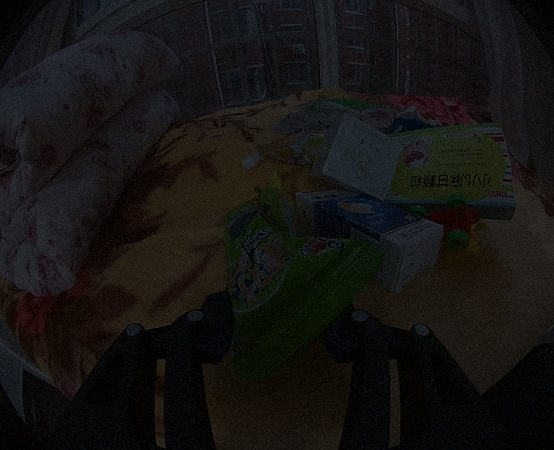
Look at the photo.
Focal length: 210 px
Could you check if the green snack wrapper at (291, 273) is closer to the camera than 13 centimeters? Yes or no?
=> yes
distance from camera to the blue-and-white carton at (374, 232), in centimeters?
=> The blue-and-white carton at (374, 232) sits about 10.7 centimeters away.
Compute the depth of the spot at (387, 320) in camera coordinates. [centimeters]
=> That's 10.9 centimeters.
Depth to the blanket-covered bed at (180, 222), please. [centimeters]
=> 21.9 centimeters or so.
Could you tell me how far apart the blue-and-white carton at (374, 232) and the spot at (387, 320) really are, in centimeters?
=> About 5.7 centimeters, straight-line.
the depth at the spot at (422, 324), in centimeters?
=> Around 6.4 centimeters.
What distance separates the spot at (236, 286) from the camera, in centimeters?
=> The spot at (236, 286) sits about 9.3 centimeters away.
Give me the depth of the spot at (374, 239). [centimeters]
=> 10.6 centimeters.
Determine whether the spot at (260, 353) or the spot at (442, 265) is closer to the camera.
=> I'd say the spot at (260, 353).
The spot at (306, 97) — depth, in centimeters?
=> Depth: 49.7 centimeters.
